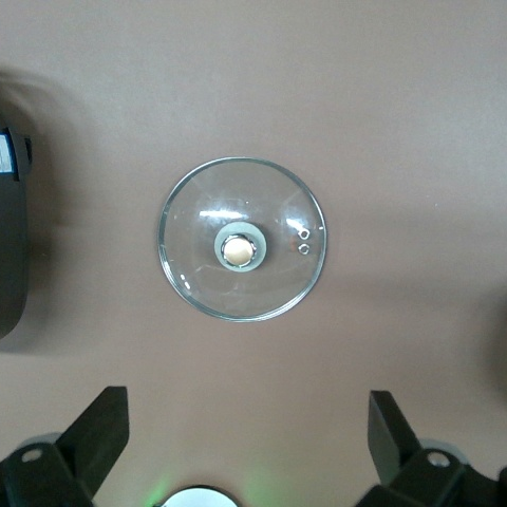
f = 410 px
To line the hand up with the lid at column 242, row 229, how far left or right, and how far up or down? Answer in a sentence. The gripper is lined up with the lid at column 242, row 229 once it moves 33 millimetres to the left and 66 millimetres up.
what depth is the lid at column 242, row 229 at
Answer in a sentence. In this image, the depth of the lid at column 242, row 229 is roughly 545 millimetres.
